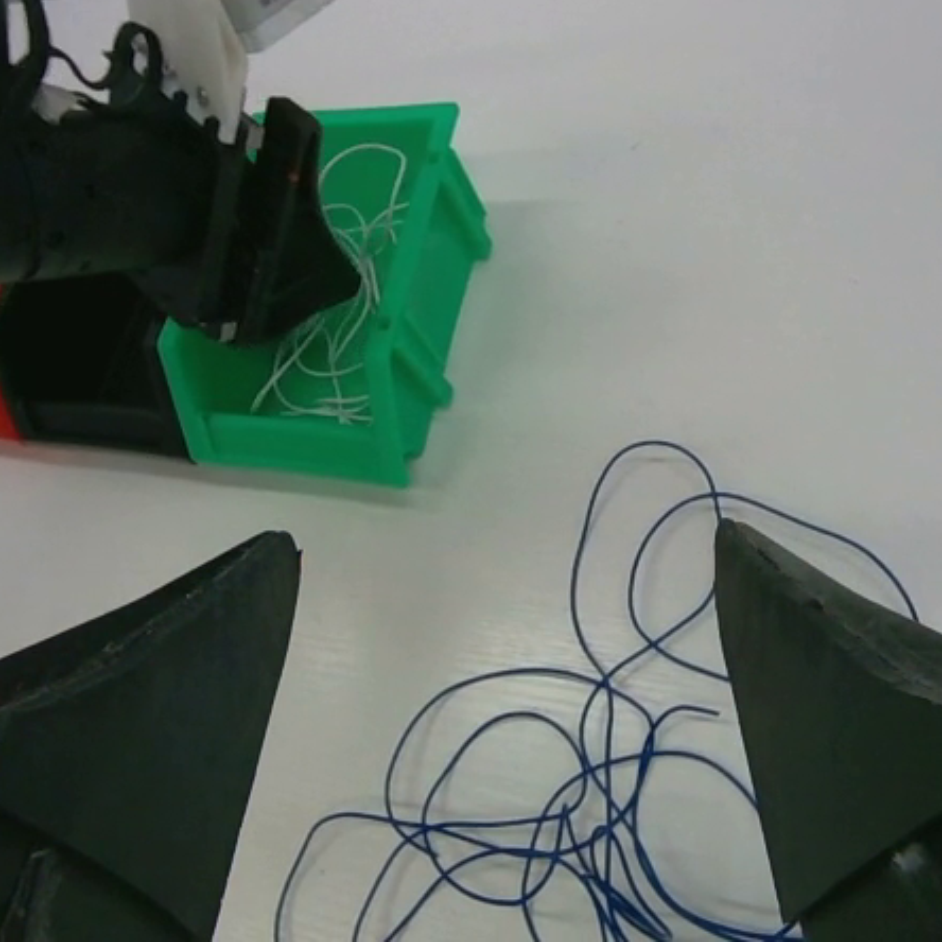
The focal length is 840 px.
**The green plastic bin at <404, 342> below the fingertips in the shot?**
no

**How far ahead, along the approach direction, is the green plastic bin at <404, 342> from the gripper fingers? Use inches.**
7.3

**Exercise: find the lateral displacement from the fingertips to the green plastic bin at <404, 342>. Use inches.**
2.0 left

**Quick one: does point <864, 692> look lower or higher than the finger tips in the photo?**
lower

